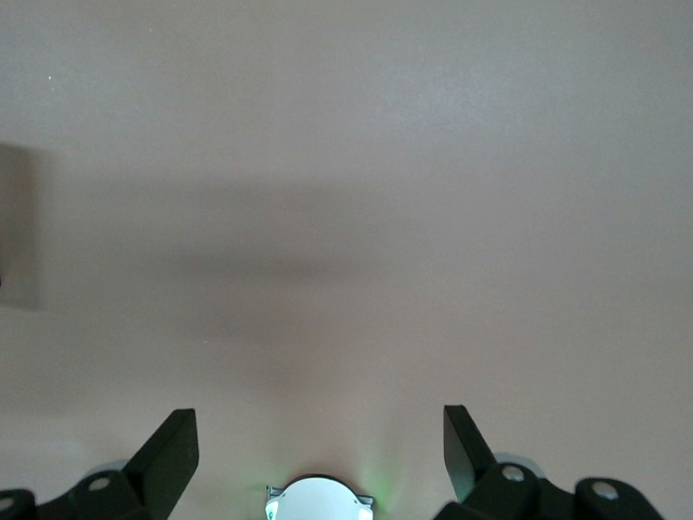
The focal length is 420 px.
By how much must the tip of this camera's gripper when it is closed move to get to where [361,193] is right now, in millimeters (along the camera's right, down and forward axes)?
(27, -154, 417)

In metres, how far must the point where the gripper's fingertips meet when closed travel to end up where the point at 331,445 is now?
0.60

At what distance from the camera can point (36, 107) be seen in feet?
1.87

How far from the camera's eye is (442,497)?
0.72 meters

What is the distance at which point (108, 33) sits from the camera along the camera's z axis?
539mm

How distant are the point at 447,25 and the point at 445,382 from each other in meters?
0.51

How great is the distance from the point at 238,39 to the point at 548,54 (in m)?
0.39

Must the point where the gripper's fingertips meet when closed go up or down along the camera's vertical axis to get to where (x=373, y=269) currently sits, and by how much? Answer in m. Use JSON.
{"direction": "up", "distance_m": 0.049}

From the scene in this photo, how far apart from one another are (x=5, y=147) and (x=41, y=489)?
2.025 ft

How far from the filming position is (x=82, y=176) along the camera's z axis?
59.4cm

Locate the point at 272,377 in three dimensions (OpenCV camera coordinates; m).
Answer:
(-0.124, 0.186, 0.674)

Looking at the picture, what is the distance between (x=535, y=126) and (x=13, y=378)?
2.977 feet

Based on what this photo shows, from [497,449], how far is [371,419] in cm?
21.4

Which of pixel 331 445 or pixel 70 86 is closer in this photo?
pixel 70 86

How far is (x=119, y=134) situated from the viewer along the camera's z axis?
1.887 ft

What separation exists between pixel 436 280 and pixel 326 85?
30.8 centimetres

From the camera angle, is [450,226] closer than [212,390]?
Yes

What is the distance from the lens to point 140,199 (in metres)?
0.60

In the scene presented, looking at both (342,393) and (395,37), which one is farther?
(342,393)

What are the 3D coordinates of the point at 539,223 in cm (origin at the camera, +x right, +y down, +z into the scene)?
(26.4, -5.3, 57.9)

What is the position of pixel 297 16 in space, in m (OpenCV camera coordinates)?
(-0.065, -0.307, 0.522)

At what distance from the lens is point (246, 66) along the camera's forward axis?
54.1cm

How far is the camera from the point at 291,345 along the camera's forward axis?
655 mm

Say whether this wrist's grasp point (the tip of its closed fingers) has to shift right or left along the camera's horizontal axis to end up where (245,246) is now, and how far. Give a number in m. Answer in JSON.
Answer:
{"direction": "left", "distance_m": 0.141}

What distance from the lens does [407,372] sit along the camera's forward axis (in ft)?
2.15

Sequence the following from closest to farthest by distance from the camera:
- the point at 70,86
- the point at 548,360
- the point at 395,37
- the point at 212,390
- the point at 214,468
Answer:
the point at 395,37 < the point at 70,86 < the point at 548,360 < the point at 212,390 < the point at 214,468

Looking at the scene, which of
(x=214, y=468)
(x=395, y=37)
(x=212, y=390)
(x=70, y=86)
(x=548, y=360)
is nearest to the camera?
(x=395, y=37)
